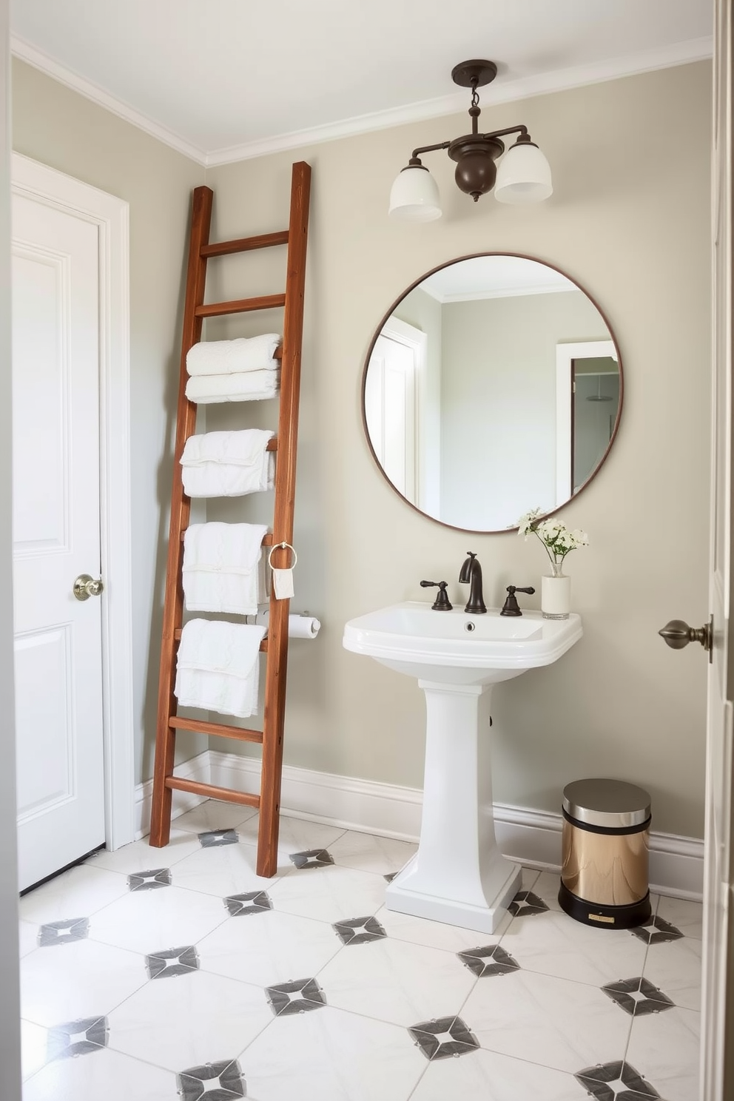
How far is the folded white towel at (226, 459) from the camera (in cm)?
268.6
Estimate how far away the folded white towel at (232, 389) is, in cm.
270.1
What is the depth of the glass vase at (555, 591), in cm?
236.5
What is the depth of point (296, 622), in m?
2.721
